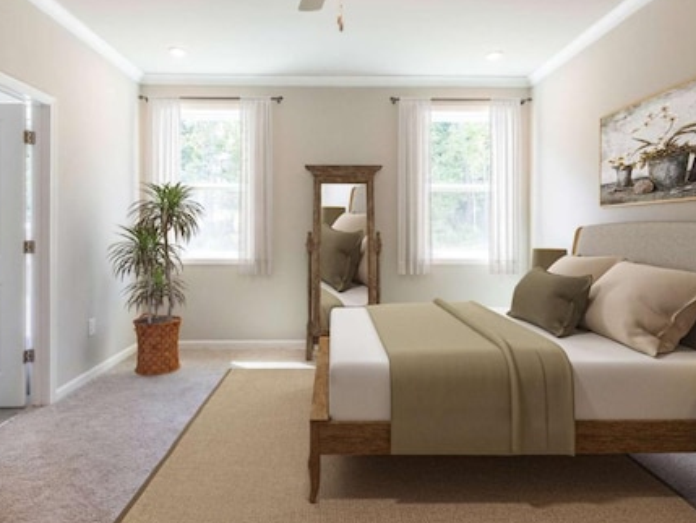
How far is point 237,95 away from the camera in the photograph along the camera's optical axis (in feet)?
15.8

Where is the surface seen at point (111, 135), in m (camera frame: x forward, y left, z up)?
(4.26, 2.16, 1.15)

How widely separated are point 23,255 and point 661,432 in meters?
3.90

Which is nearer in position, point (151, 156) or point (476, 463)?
point (476, 463)

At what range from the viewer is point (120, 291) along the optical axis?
15.1ft

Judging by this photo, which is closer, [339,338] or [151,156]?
[339,338]

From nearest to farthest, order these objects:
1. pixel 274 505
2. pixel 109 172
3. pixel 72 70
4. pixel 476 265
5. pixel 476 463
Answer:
pixel 274 505
pixel 476 463
pixel 72 70
pixel 109 172
pixel 476 265

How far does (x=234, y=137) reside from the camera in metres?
4.89

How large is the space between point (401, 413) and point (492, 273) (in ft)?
10.4

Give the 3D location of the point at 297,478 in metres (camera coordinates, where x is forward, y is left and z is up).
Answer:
(2.44, 0.25, -1.06)

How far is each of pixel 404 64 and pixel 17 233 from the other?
137 inches

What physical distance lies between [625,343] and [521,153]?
9.52 ft

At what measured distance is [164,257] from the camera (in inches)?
166

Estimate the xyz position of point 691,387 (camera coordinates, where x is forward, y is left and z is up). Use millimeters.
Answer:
(2228, -1540, -557)

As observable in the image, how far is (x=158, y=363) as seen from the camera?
13.6ft

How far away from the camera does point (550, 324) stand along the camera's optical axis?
272 centimetres

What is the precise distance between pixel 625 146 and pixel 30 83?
161 inches

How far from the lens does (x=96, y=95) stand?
3976mm

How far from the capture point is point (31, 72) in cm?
310

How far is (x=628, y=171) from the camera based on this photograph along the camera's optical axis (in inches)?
132

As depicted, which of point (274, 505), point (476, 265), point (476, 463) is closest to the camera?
point (274, 505)

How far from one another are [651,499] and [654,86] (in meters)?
2.41

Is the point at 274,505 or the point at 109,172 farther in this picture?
the point at 109,172
